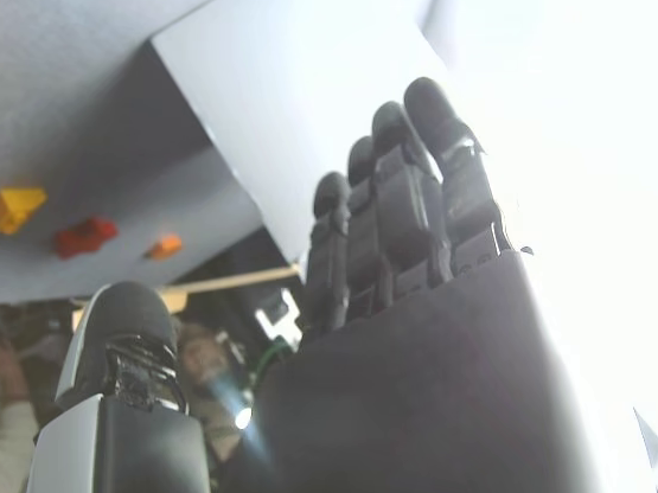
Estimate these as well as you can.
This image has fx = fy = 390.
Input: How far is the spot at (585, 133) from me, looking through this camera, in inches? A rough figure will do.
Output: 15
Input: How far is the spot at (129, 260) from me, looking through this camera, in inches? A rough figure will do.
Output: 23
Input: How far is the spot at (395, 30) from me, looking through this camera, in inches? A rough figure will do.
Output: 9
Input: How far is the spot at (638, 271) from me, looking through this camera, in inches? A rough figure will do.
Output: 17
